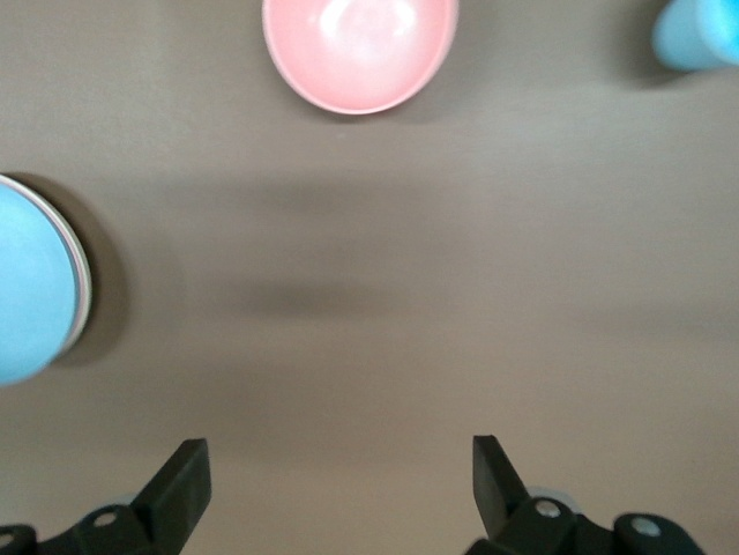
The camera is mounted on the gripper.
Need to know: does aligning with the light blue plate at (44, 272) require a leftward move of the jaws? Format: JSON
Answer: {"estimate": true}
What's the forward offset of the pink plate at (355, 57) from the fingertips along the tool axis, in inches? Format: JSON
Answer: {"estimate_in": 8.7}
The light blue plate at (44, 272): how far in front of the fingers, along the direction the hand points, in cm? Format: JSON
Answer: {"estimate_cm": 27.1}
